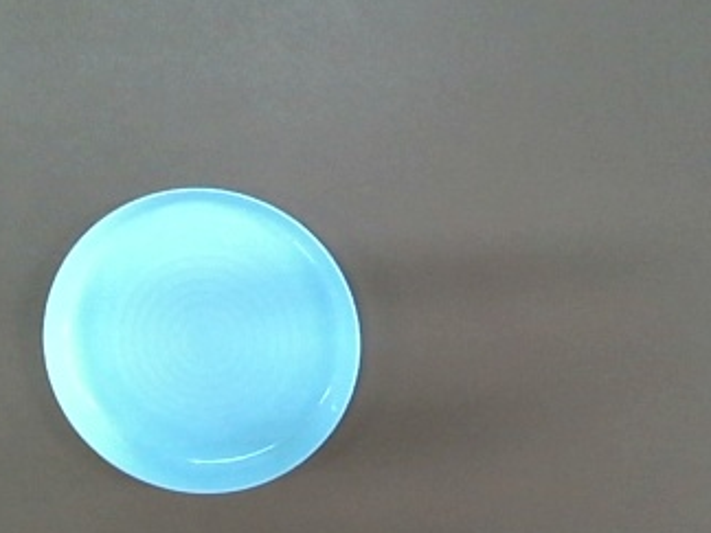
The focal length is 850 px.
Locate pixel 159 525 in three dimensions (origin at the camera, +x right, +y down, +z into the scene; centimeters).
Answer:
(-12.6, 16.5, 52.5)

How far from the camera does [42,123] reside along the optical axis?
0.484 m

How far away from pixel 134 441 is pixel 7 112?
203 millimetres

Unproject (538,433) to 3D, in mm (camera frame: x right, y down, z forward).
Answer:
(116, 106, 532)

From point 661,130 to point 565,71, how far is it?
6.7cm

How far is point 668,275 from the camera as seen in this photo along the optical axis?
52.2cm

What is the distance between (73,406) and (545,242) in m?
0.298

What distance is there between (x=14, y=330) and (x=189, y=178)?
0.140 m

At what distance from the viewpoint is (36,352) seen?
0.503 metres

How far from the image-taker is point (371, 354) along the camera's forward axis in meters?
0.517

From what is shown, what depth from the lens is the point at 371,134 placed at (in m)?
0.497

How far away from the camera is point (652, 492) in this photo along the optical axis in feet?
1.784

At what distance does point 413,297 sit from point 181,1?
0.211 meters

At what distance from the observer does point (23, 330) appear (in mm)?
501

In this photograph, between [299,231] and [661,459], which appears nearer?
[299,231]

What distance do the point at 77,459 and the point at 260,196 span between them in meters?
0.199

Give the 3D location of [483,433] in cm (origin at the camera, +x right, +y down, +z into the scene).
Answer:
(8.1, 10.5, 52.9)

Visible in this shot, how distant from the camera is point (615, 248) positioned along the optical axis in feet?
1.697

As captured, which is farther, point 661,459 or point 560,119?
point 661,459

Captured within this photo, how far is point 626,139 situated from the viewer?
1.666 ft
